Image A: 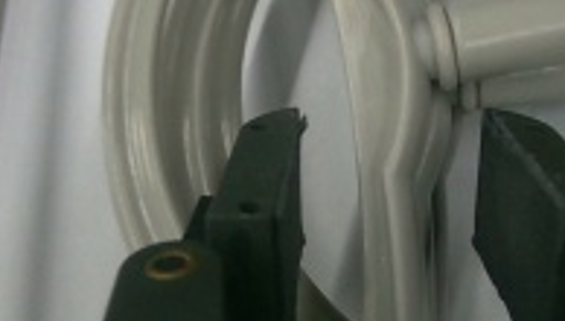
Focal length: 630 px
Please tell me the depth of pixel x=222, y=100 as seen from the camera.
113 millimetres

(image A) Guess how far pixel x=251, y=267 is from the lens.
74 millimetres

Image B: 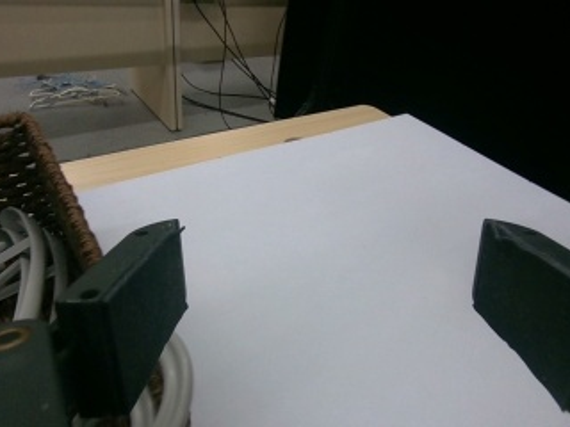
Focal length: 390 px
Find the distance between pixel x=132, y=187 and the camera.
442 millimetres

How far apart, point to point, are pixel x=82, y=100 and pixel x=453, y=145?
1959 millimetres

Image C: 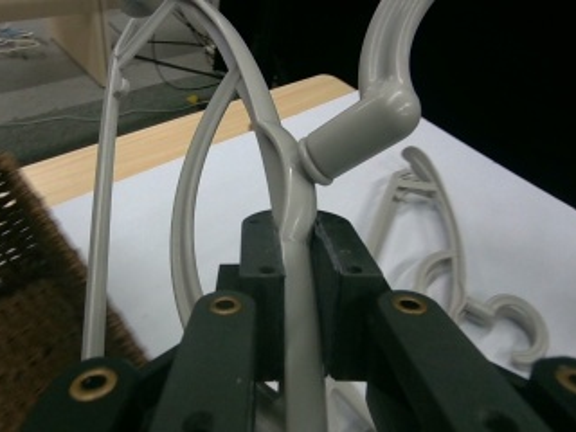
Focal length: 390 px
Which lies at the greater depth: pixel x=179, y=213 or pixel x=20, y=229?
pixel x=20, y=229

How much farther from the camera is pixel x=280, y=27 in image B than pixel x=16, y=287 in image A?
1657 millimetres

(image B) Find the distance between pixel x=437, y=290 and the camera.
383 millimetres

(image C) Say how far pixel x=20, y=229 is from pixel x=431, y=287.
396 millimetres

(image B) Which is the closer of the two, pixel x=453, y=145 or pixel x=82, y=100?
pixel x=453, y=145

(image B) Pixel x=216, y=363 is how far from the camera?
293 millimetres

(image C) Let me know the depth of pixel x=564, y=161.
935 millimetres

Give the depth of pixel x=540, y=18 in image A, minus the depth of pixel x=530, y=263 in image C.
-397 millimetres

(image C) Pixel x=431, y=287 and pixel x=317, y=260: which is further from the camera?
pixel x=431, y=287

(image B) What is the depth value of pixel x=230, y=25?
1692 millimetres

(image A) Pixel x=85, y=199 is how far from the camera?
153 millimetres

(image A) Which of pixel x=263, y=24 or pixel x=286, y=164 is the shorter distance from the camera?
pixel x=286, y=164

